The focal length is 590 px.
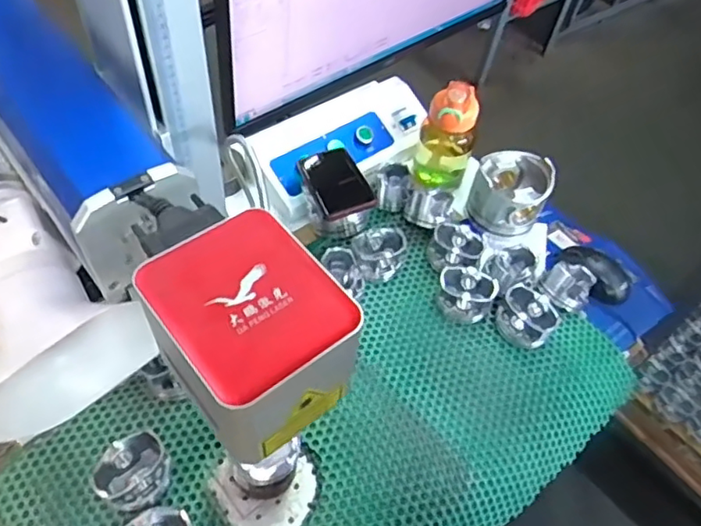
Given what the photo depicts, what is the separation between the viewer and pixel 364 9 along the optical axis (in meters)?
0.70

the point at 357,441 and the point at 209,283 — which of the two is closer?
the point at 209,283

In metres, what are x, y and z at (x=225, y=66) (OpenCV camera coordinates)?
(-0.127, -0.199, 0.597)

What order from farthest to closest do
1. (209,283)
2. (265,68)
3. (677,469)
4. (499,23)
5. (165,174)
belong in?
(499,23) → (677,469) → (265,68) → (165,174) → (209,283)

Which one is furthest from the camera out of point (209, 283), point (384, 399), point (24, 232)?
point (384, 399)

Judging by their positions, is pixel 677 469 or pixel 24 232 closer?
pixel 24 232

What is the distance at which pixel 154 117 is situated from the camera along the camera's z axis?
0.58 meters

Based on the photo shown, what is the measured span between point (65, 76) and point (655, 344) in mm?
1351

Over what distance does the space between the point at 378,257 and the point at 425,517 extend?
338mm

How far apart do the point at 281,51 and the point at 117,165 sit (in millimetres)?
259

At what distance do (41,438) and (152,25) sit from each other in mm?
472

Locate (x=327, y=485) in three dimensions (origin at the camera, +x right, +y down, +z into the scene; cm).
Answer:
(-2.6, 24.8, 65.6)

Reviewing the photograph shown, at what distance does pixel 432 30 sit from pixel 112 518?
28.10 inches

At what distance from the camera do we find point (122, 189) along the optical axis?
1.395 feet

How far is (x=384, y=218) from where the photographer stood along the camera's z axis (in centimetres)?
91.6

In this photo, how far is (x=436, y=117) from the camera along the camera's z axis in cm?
87.7

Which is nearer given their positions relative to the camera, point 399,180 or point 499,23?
point 399,180

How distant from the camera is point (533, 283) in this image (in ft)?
2.72

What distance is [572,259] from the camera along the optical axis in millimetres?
893

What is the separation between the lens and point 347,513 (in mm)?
638

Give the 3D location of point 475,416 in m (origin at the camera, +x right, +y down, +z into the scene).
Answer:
(0.155, 0.189, 0.729)

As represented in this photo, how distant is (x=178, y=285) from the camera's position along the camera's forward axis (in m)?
0.36

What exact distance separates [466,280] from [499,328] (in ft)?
0.26
